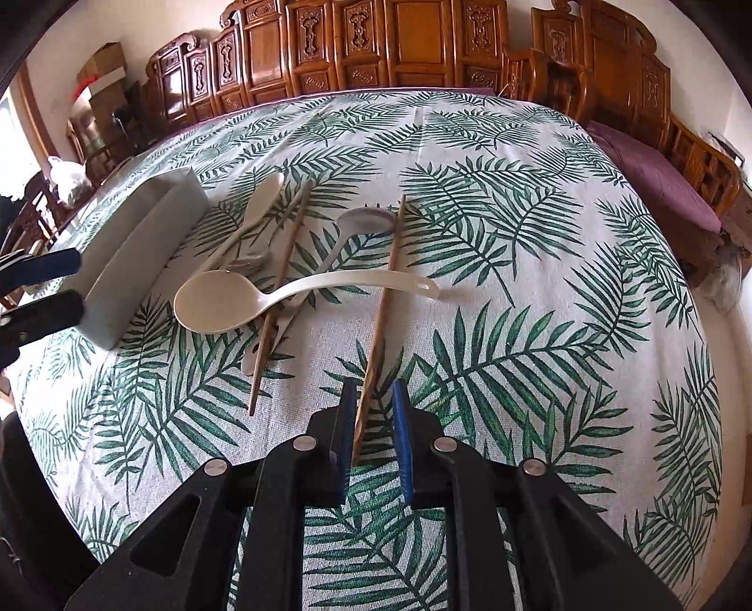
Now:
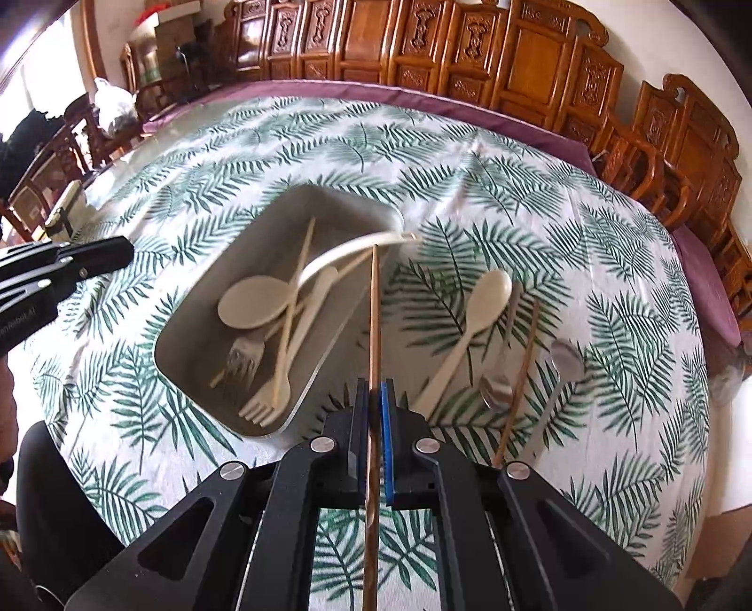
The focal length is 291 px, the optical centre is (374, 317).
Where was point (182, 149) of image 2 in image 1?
[111, 195]
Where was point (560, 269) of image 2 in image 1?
[372, 158]
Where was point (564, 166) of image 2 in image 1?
[424, 94]
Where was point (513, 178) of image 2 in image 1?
[350, 117]
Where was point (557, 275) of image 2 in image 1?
[365, 163]
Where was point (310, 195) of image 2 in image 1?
[153, 184]
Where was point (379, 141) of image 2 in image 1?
[239, 136]
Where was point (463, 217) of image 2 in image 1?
[278, 158]
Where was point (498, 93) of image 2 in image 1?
[393, 69]
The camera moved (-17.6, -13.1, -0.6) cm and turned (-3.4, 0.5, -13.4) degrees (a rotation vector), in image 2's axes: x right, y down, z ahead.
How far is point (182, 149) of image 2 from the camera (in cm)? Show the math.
In image 1: (111, 195)
Lens distortion: too large to triangulate
Estimated depth ≈ 42.9 cm
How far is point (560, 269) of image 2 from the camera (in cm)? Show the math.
In image 1: (372, 158)
Lens distortion: too large to triangulate
Estimated depth ≈ 28.0 cm
